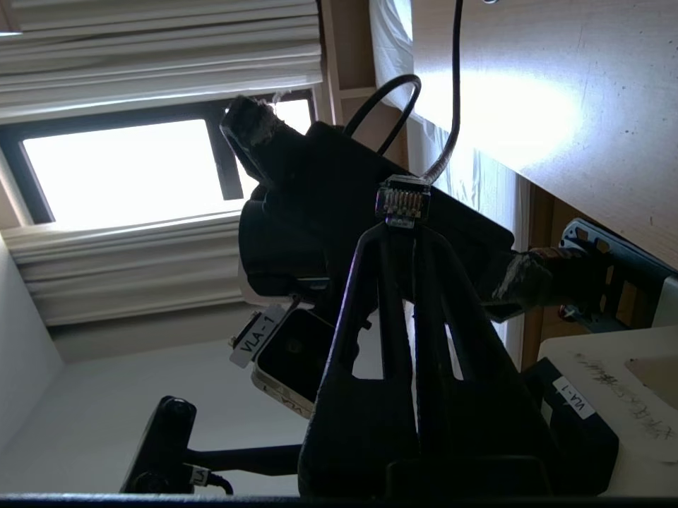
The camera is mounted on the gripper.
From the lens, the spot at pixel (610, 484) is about 0.9ft away.
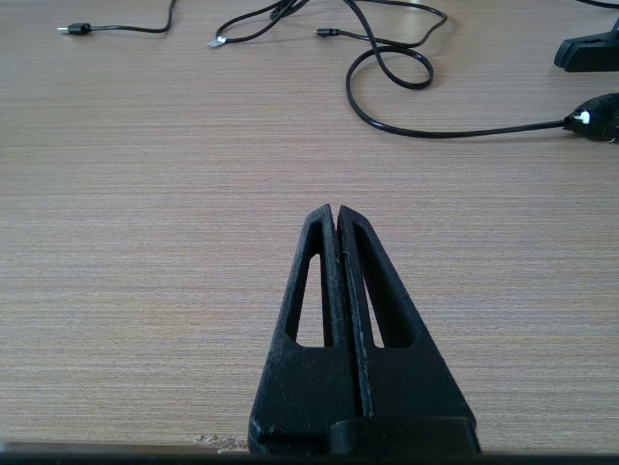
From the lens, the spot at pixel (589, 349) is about 0.7ft away.
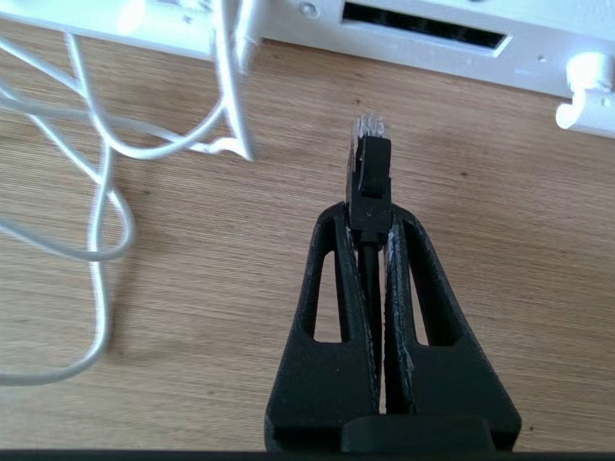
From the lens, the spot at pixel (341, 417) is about 0.2ft away.
